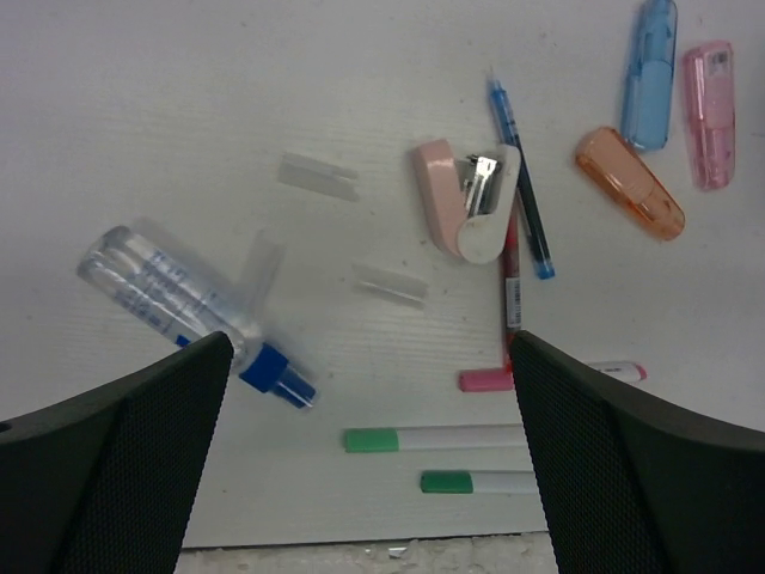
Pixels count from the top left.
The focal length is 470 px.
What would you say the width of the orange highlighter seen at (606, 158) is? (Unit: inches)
It measures about 1.0 inches.
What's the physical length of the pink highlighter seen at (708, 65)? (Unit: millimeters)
It's about 84 millimeters long.
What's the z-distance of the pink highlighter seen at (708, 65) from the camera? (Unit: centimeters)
Approximately 26.7 centimeters.
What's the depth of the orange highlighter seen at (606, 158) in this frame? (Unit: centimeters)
26.4 centimeters.
